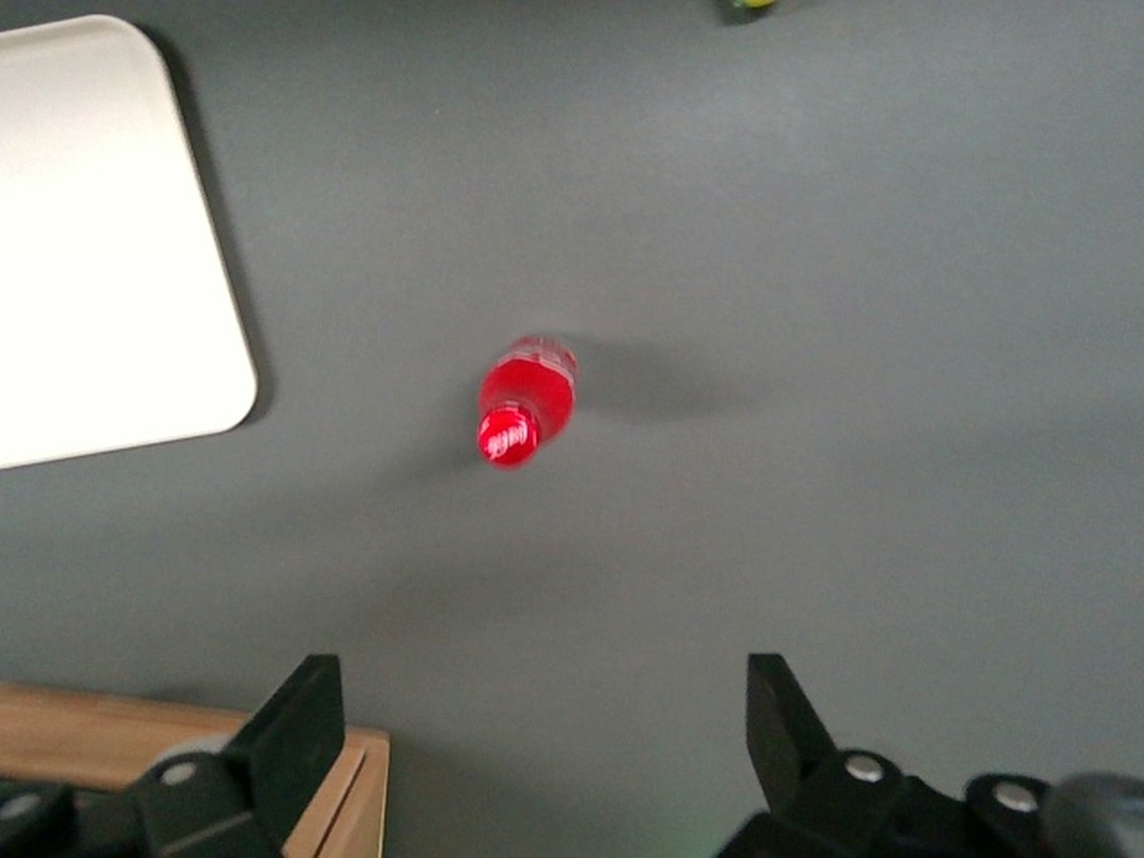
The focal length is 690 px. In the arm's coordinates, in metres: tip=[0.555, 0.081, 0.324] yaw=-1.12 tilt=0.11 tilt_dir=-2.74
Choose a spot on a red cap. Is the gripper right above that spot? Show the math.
Red cap: pixel (510, 429)
Going straight down, the gripper lands at: (570, 395)
Error right in the image ≈ -0.021 m
Error up in the image ≈ 0.018 m (measured in the arm's xy plane; from this camera angle, the point appears below the landing spot)
Image right, in the arm's axes = (cos(yaw), sin(yaw)) = (cos(-1.12), sin(-1.12)) = (0.436, -0.900)
Image up, in the arm's axes = (-sin(yaw), cos(yaw)) = (0.900, 0.436)
Move = error right · image right + error up · image up = -0.021 · (0.436, -0.900) + 0.018 · (0.900, 0.436) = (0.007, 0.027) m
Target = tip + move = (0.555, 0.081) + (0.007, 0.027) = (0.562, 0.108) m
Length of the move = √(0.007² + 0.027²) = 0.028 m
Lined up (within 0.02 m)? 0.028 ≥ 0.02, so no
